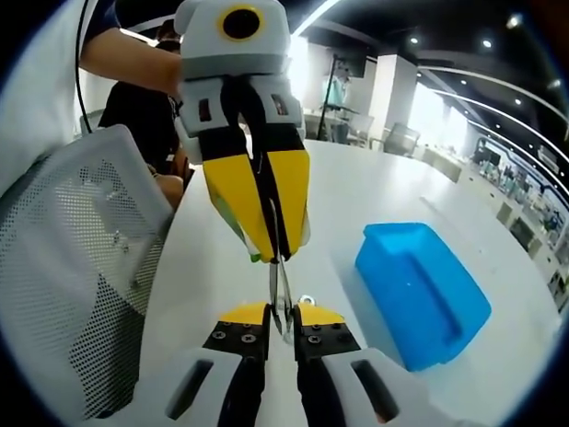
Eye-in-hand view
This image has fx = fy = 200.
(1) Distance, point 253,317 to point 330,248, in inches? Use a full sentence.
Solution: Point 330,248 lies at a distance from point 253,317 of about 6.8 inches.
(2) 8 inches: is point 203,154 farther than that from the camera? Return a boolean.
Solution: false
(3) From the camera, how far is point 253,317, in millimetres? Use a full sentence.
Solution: From the viewpoint of this photo, point 253,317 is 87 millimetres away.
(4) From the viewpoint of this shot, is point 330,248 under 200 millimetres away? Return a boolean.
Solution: false
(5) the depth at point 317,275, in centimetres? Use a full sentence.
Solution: Point 317,275 sits 20.4 centimetres from the camera.
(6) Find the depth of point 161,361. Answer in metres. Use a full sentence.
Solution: The distance from the camera to point 161,361 is 0.098 metres.
